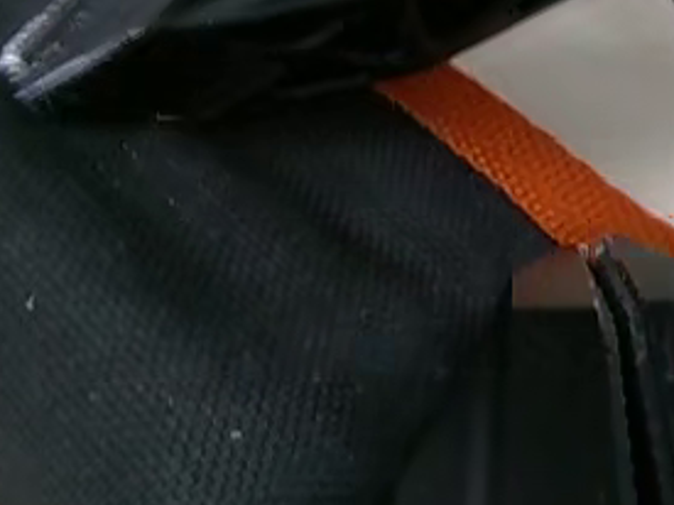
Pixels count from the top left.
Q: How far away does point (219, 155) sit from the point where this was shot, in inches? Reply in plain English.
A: 4.1 inches from the camera.
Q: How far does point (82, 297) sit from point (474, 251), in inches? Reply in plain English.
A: Just about 1.5 inches.
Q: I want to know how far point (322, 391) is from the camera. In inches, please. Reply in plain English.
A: Point (322, 391) sits about 3.6 inches away.
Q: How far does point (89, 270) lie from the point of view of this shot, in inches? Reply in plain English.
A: Depth: 3.9 inches.
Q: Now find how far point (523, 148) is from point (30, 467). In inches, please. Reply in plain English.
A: ~2.3 inches
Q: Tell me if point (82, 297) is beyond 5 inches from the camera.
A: no
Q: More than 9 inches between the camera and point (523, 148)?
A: no
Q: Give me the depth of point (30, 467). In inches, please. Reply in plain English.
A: Somewhere near 3.7 inches.
